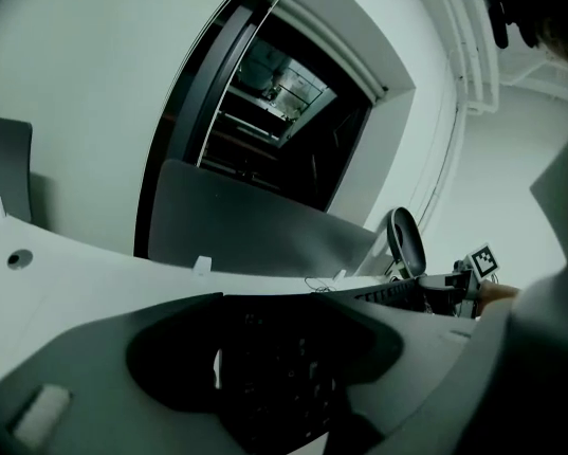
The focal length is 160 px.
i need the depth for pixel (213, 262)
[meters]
Somewhere near 0.383 meters.
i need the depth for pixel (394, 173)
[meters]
Somewhere near 0.682 meters.
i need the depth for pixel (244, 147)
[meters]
Somewhere near 1.182 meters.
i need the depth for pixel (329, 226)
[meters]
Somewhere near 0.496 meters.
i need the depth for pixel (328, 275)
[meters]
Somewhere near 0.648 meters.
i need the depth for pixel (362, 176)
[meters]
Somewhere near 0.761 meters.
